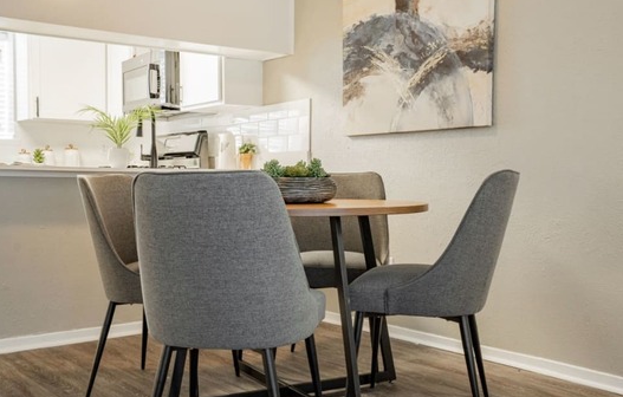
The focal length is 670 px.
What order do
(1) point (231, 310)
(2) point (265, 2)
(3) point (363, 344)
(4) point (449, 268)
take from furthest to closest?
1. (2) point (265, 2)
2. (3) point (363, 344)
3. (4) point (449, 268)
4. (1) point (231, 310)

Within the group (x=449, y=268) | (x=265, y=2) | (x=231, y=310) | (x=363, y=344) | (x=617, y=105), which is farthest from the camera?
(x=265, y=2)

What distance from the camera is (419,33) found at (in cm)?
341

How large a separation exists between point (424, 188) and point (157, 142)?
2.94 metres

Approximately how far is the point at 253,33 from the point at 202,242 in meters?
2.56

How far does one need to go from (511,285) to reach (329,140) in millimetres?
1470

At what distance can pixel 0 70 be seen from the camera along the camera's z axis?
18.4 feet

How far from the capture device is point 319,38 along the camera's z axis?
4096 mm

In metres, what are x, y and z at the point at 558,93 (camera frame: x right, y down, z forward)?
(1.04, -0.44, 2.86)

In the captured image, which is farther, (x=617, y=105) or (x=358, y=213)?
(x=617, y=105)

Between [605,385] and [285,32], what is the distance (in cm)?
270

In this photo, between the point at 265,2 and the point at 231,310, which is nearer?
the point at 231,310

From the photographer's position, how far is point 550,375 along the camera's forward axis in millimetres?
2890

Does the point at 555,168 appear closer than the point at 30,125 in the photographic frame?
Yes

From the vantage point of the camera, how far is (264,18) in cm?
409

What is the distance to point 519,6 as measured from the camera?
2999mm

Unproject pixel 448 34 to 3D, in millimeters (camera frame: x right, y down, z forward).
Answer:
(664, -794, 3258)

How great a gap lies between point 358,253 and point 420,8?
1.32 m

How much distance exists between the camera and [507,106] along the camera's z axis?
3.05m

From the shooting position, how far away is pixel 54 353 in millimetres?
3188

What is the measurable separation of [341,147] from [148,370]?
1.75 meters

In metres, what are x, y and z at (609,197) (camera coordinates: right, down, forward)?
(1.18, 0.00, 2.69)

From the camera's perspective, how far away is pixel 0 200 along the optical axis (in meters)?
3.23
